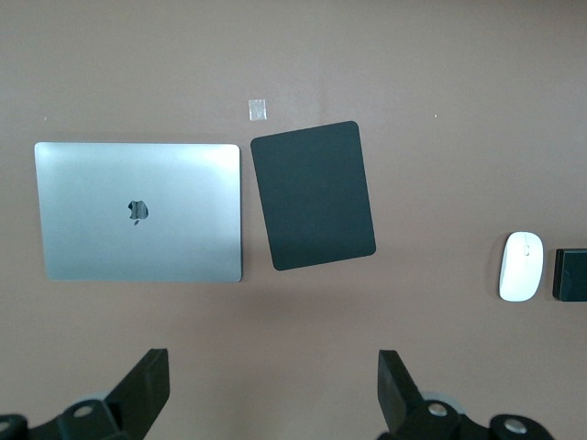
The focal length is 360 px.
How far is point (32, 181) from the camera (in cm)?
53.8
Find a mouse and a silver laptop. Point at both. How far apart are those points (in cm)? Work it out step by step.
Mouse: pixel (523, 260), depth ≈ 54.1 cm
Silver laptop: pixel (133, 211), depth ≈ 53.5 cm
Gap across the image ≈ 59.9 cm
Depth gap = 54.1 - 53.5 = 0.6 cm
Straight-line distance = sqrt(gap across the image^2 + depth gap^2) = sqrt(59.9^2 + 0.6^2) = 59.9 cm
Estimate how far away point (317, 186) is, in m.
0.541
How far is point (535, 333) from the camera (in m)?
0.582
